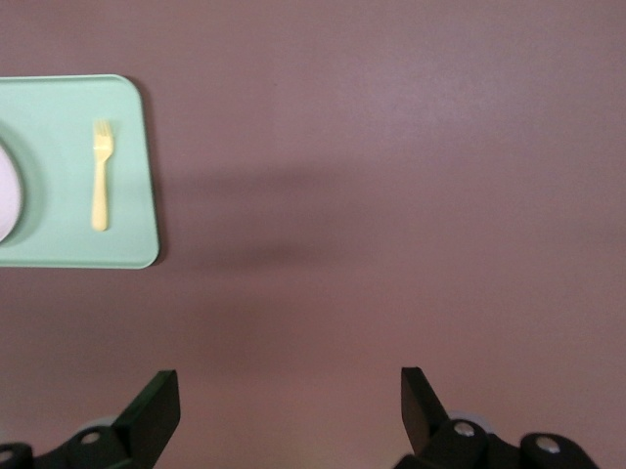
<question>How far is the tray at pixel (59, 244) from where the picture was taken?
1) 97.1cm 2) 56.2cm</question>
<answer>2) 56.2cm</answer>
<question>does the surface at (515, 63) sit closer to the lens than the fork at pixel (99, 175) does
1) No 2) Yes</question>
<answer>2) Yes</answer>
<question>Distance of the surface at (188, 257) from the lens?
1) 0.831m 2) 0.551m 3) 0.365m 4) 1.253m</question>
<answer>2) 0.551m</answer>
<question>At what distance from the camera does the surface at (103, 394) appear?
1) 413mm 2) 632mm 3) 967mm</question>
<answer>2) 632mm</answer>
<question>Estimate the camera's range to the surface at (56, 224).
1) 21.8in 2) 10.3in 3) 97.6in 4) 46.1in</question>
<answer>1) 21.8in</answer>
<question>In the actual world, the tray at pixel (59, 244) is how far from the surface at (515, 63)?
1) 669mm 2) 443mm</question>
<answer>1) 669mm</answer>
